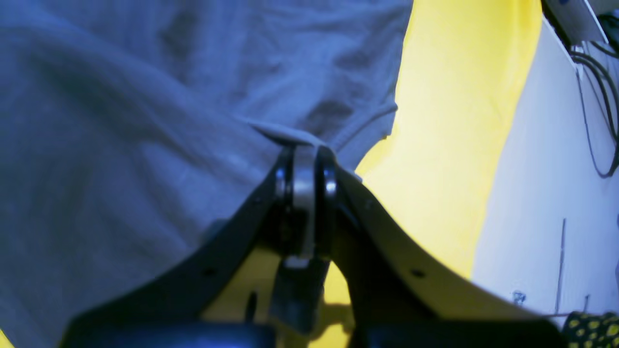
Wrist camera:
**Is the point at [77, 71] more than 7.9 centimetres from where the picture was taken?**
Yep

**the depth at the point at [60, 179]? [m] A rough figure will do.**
About 0.13 metres.

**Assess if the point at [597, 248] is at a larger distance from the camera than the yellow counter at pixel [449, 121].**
Yep

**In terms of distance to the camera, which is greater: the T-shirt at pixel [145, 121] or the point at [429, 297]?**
The farther one is the T-shirt at pixel [145, 121].

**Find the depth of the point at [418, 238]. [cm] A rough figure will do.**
It's roughly 24 centimetres from the lens.

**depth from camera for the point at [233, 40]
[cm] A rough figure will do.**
That's 17 centimetres.

